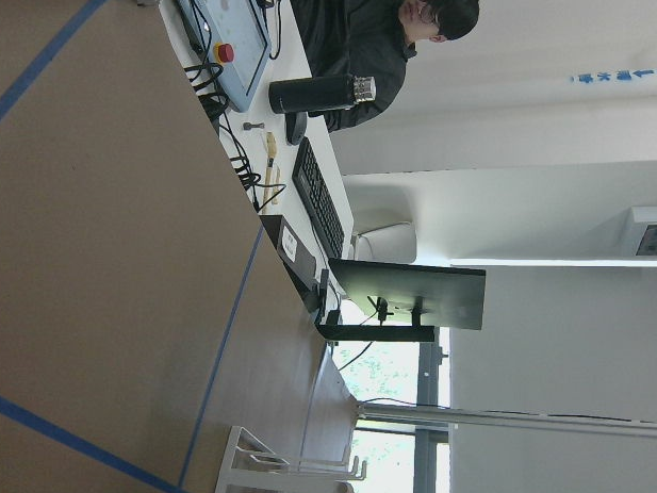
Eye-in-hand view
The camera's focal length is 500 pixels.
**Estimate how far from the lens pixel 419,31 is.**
64.4 inches

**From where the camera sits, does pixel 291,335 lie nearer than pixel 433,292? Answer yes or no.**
yes

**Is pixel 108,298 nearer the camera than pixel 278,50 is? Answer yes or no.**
yes

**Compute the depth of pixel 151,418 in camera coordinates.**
20.3 inches

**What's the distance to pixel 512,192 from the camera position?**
92.5 inches

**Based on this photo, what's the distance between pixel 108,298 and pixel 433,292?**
29.7 inches

